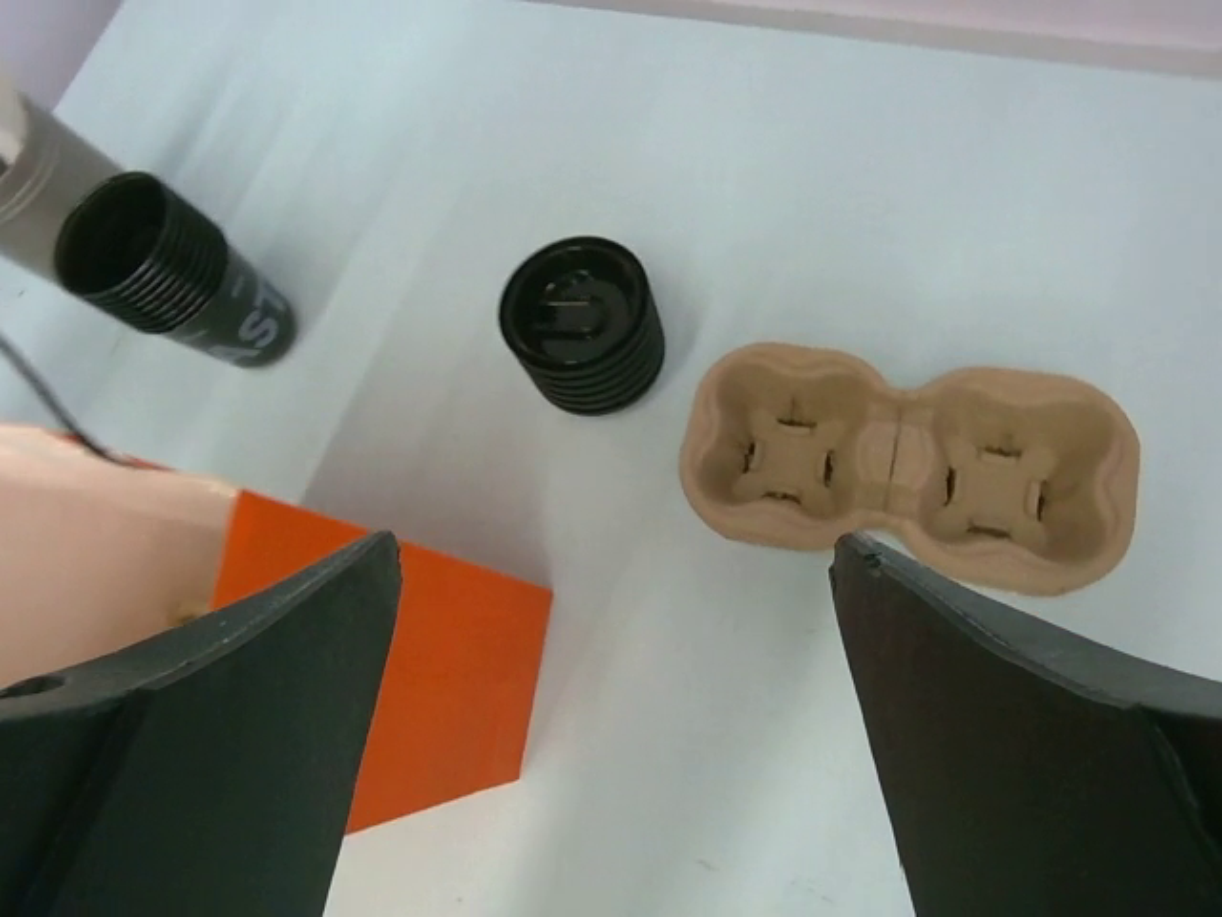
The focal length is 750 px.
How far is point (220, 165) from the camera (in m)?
0.65
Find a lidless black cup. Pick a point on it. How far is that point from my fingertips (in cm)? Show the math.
Where the fingertips would meet: pixel (613, 548), depth ≈ 14.9 cm
Lidless black cup: pixel (184, 256), depth ≈ 45.4 cm
Forward = object depth - fingertip depth = 45.4 - 14.9 = 30.5 cm
Right of the fingertips ≈ -26.6 cm
Down from the fingertips ≈ -14.3 cm
Distance = √(forward² + right² + down²) = √(30.5² + (-26.6)² + (-14.3)²) = 42.9 cm
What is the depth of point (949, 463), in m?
0.39
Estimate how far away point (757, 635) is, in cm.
42.1
